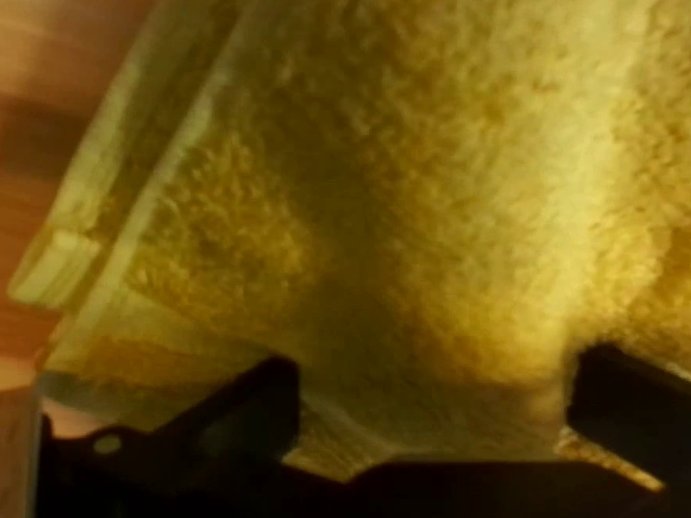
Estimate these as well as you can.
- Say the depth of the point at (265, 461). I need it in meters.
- 0.090 meters.
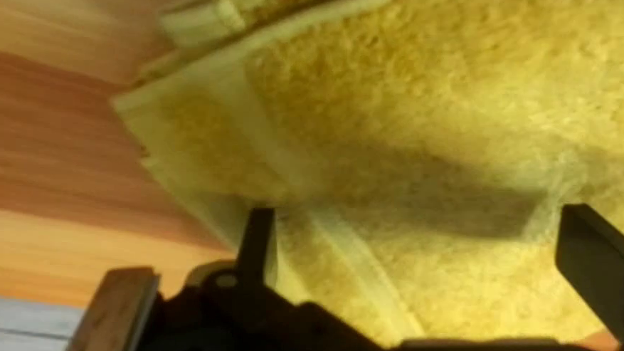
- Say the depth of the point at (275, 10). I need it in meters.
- 0.118 meters.
